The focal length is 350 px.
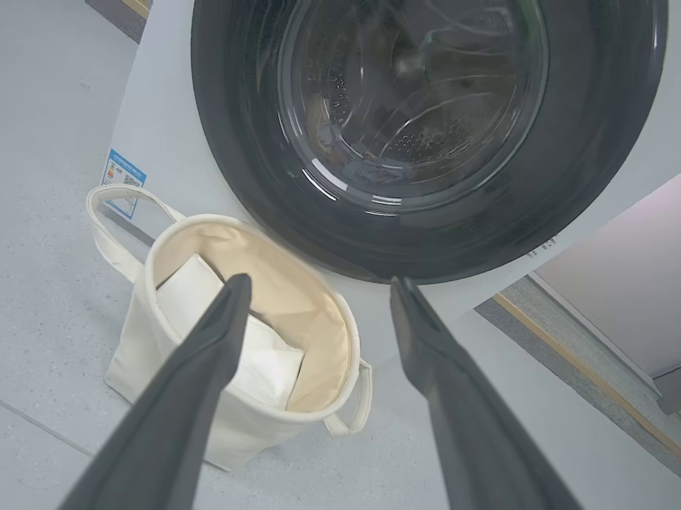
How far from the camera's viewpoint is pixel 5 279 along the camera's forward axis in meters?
0.472

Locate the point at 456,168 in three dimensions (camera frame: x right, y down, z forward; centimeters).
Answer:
(14.8, -11.0, 44.2)

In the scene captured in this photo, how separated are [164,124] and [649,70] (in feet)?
1.861

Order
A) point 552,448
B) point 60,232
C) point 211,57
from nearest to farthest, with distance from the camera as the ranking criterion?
point 211,57, point 60,232, point 552,448

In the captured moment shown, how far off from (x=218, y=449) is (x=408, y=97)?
494 mm

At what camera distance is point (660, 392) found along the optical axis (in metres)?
1.623

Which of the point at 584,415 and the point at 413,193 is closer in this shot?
the point at 413,193

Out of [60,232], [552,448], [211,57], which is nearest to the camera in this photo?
[211,57]

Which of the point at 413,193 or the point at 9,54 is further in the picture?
the point at 9,54

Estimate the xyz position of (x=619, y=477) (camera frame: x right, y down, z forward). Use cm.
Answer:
(96.6, 77.4, 118.6)

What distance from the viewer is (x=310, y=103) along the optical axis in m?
0.445

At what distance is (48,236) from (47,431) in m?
0.310

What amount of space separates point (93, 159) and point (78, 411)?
1.695ft

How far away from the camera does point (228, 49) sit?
0.378 metres

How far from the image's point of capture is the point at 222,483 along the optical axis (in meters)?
0.483

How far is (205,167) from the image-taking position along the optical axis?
1.676 ft

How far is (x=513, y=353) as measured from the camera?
1291 mm

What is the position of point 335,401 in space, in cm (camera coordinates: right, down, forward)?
(-0.7, 17.8, 42.1)

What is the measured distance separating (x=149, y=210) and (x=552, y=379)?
1.491 meters

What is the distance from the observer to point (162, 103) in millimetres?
470

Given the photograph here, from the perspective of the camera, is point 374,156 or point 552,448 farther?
point 552,448

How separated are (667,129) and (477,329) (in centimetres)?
96.5

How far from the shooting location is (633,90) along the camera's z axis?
0.317 metres
